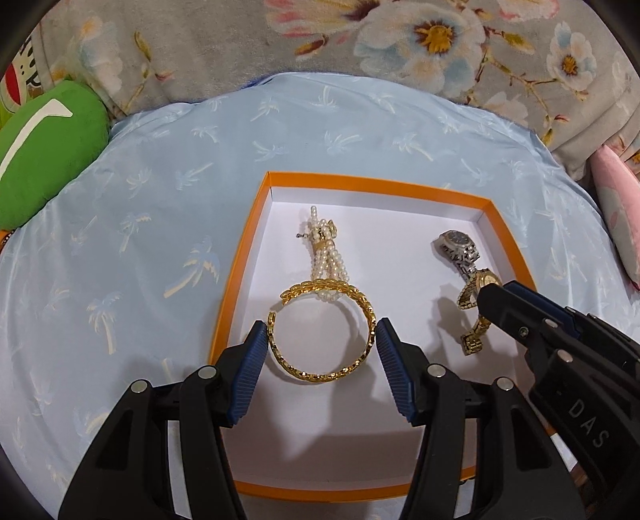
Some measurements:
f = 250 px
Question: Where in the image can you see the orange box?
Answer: (362,181)

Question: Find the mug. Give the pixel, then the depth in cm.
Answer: There isn't a mug in this view.

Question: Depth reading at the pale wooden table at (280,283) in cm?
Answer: This image doesn't seem to have a pale wooden table in it.

